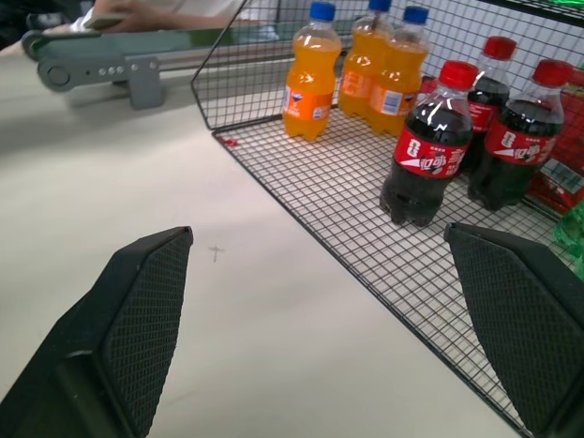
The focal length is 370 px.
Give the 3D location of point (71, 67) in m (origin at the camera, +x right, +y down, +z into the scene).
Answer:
(-0.259, -0.179, 0.424)

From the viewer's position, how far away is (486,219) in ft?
1.371

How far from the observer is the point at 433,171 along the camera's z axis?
342 mm

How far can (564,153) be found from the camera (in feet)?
1.435

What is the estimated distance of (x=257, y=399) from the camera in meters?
0.234

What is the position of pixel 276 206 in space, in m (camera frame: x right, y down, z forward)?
(-0.016, -0.013, 0.385)

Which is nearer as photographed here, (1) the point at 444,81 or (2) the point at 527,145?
(1) the point at 444,81

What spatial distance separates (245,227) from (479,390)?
23.1cm

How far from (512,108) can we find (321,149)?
0.706 feet

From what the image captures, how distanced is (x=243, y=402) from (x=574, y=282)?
0.692 feet

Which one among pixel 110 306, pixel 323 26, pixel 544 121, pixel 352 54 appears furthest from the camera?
pixel 352 54

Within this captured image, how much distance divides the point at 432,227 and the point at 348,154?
14.9 centimetres

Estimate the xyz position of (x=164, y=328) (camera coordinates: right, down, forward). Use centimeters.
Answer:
(-2.7, 2.3, 7.8)

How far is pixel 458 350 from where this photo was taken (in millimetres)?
286

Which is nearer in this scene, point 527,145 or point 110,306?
point 110,306

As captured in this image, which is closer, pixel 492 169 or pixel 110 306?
pixel 110 306

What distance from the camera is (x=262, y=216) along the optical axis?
371 mm

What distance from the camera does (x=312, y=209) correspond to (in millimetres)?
391

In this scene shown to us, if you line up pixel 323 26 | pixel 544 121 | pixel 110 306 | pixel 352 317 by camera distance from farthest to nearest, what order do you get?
pixel 323 26
pixel 544 121
pixel 352 317
pixel 110 306

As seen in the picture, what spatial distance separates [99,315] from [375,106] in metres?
0.504

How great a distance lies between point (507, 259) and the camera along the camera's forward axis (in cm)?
7.7

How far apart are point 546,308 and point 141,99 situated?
0.528 m

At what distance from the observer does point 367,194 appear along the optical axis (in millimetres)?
425
